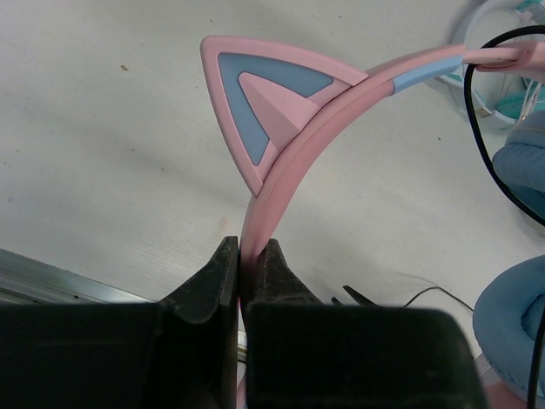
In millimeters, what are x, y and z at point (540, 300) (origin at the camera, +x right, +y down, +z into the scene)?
(127, 46, 163)

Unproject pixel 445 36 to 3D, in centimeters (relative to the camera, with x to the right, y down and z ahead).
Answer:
(22.6, -21.9, 44.8)

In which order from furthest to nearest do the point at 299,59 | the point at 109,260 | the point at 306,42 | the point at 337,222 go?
1. the point at 337,222
2. the point at 306,42
3. the point at 109,260
4. the point at 299,59

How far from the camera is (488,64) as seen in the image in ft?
0.37

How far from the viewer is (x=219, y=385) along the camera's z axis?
0.239 ft

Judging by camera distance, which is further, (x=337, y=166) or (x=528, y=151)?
(x=337, y=166)

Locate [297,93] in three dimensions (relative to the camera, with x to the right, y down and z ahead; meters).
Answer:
(0.008, -0.034, 0.105)

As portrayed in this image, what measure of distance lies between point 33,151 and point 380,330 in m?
0.37

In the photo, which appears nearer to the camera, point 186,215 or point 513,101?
point 186,215

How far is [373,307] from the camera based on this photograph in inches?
1.40

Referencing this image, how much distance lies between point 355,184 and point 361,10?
0.21 metres

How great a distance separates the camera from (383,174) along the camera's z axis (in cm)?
44.2

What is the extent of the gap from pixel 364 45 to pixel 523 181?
0.33m

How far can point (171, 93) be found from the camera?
348mm

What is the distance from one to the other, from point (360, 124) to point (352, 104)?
337mm

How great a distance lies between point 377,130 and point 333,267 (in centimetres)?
18.2

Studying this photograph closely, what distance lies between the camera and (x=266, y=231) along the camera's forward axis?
12.0 centimetres

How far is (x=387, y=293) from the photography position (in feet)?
1.53

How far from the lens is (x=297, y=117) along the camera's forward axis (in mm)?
107

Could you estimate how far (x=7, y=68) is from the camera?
300 millimetres

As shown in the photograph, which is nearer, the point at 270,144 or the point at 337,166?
the point at 270,144

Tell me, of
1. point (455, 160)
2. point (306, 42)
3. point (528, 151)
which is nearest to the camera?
point (528, 151)

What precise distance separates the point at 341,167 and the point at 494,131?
0.836 feet
